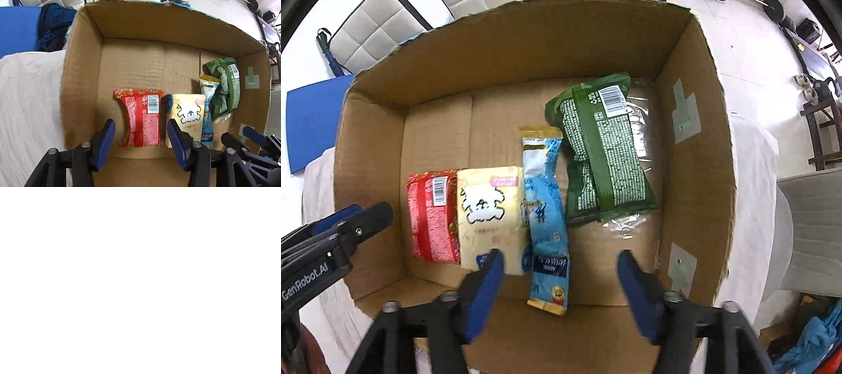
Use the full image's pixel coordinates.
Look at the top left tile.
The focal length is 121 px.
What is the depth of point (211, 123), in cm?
20.7
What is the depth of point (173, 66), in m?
0.221
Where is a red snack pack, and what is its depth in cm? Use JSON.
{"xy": [141, 119], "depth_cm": 18.5}
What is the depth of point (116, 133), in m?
0.211
